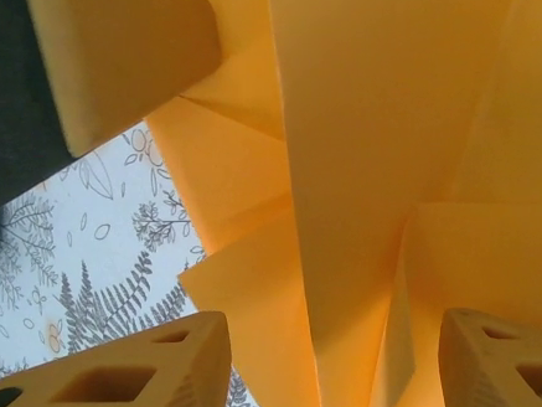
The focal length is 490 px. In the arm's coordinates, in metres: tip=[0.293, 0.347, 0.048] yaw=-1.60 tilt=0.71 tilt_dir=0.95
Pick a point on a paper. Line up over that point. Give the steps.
Paper: pixel (486, 39)
Spot straight below the gripper: (366, 314)
Gap right in the picture ≈ 0.019 m
Gap up in the picture ≈ 0.057 m
Picture right, in the arm's axes = (cos(yaw), sin(yaw)) = (cos(-1.60), sin(-1.60)) = (-0.029, -1.000)
Picture up, in the arm's axes = (-sin(yaw), cos(yaw)) = (1.000, -0.029)
Move = gap right × picture right + gap up × picture up = 0.019 × (-0.029, -1.000) + 0.057 × (1.000, -0.029) = (0.056, -0.021) m
Target = tip + move = (0.293, 0.347) + (0.056, -0.021) = (0.349, 0.326) m
Length of the move = √(0.056² + (-0.021)²) = 0.060 m
Lined up before the move (within 0.02 m)? 0.060 ≥ 0.02, so no
